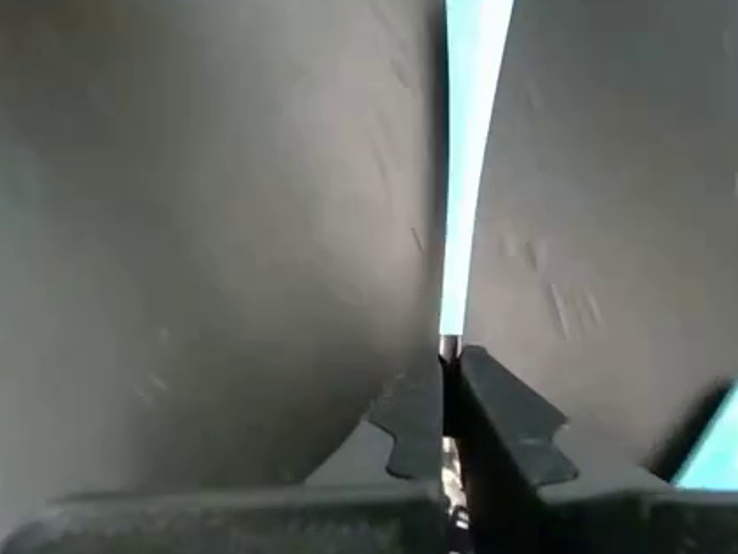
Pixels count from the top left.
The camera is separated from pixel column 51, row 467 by 121 mm.
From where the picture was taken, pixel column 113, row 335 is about 125 mm away.
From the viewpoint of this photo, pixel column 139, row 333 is 125 mm away.
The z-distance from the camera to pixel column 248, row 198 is 130 mm.
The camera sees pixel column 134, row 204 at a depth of 130 mm.
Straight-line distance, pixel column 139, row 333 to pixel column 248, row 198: 38 mm.
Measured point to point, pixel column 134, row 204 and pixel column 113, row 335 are 29 mm apart.
